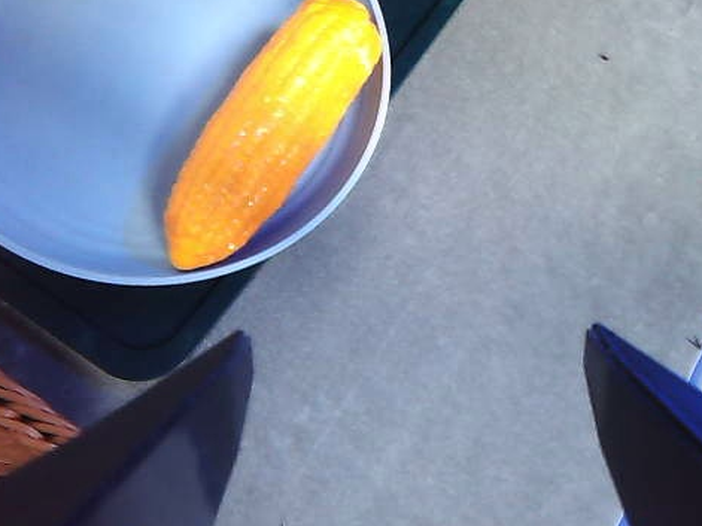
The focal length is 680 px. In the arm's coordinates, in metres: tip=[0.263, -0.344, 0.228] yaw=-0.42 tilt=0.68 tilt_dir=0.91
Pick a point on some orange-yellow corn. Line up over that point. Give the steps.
Orange-yellow corn: pixel (273, 124)
Where the gripper would land: (340, 375)
Gap right in the picture ≈ -0.036 m
Gap up in the picture ≈ 0.099 m
Picture right, in the arm's axes = (cos(yaw), sin(yaw)) = (cos(-0.42), sin(-0.42)) = (0.913, -0.408)
Picture up, in the arm's axes = (-sin(yaw), cos(yaw)) = (0.408, 0.913)
Move = gap right × picture right + gap up × picture up = -0.036 × (0.913, -0.408) + 0.099 × (0.408, 0.913) = (0.008, 0.105) m
Target = tip + move = (0.263, -0.344) + (0.008, 0.105) = (0.271, -0.239) m
Distance to move = √(0.008² + 0.105²) = 0.105 m
Lined up already (within 0.02 m)? 0.105 ≥ 0.02, so no
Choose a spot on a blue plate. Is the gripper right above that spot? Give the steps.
Blue plate: pixel (69, 49)
Where the gripper would land: (340, 375)
Gap right in the picture ≈ -0.131 m
Gap up in the picture ≈ 0.145 m
Picture right, in the arm's axes = (cos(yaw), sin(yaw)) = (cos(-0.42), sin(-0.42)) = (0.913, -0.408)
Picture up, in the arm's axes = (-sin(yaw), cos(yaw)) = (0.408, 0.913)
Move = gap right × picture right + gap up × picture up = -0.131 × (0.913, -0.408) + 0.145 × (0.408, 0.913) = (-0.060, 0.186) m
Target = tip + move = (0.263, -0.344) + (-0.060, 0.186) = (0.203, -0.158) m
Distance to move = √((-0.060)² + 0.186²) = 0.195 m
Lined up (within 0.02 m)? 0.195 ≥ 0.02, so no
